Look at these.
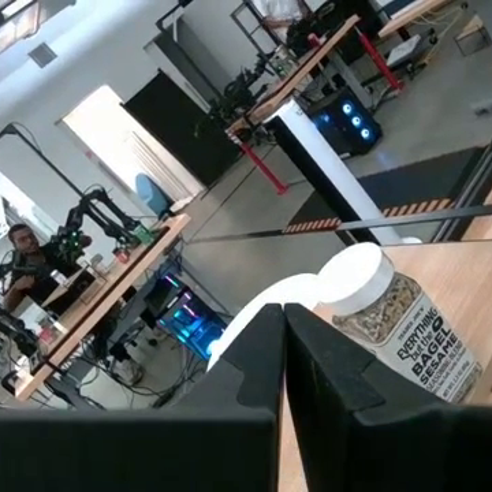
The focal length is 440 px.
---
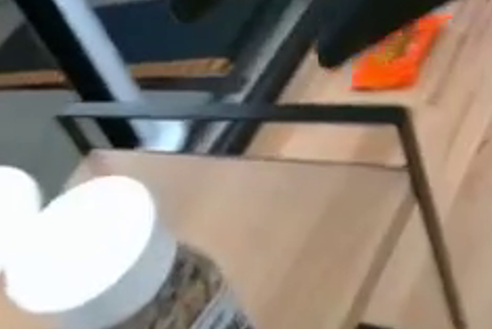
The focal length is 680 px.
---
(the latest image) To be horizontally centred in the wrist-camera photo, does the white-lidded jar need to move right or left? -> right
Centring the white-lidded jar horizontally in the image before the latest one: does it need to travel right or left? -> left
